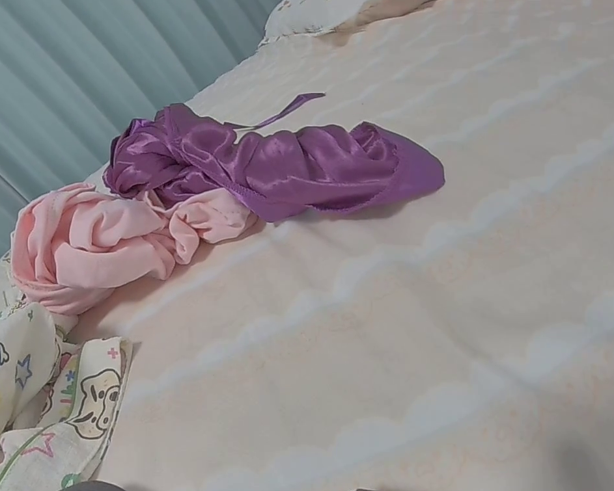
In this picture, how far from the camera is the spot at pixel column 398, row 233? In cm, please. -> 19.0 cm.
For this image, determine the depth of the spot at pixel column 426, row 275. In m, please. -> 0.162 m.
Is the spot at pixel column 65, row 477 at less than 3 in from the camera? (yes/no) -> No.
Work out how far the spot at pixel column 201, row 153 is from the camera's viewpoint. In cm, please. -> 23.3 cm.
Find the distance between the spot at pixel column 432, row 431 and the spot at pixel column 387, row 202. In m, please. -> 0.125 m.
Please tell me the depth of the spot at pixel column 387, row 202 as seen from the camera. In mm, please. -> 201 mm.
